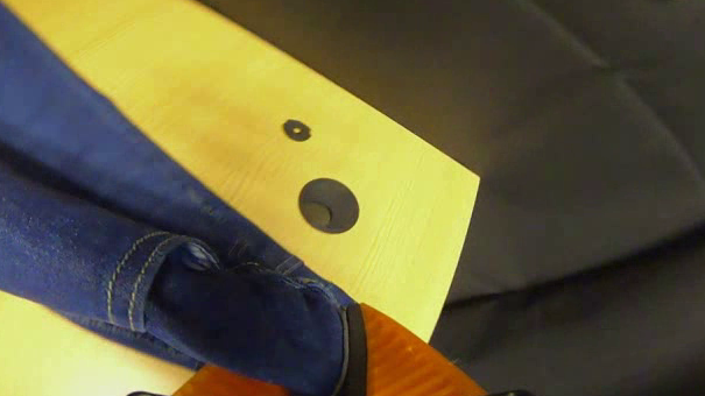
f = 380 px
Q: What depth does the camera see the tabletop located at [228, 87] at?
A: Approximately 41.1 cm
Q: Does pixel [91, 369] appear closer to the camera than pixel [148, 73] in this picture?
A: Yep
Q: I want the one farther from the camera, pixel [510, 114] or pixel [565, 20].
A: Pixel [510, 114]
Q: I want the depth gap: how far behind pixel [360, 277] is pixel [457, 176]?
A: Approximately 12.6 cm
Q: How far does pixel [44, 353] lie from the point of view of this shot?
A: Approximately 20.6 cm
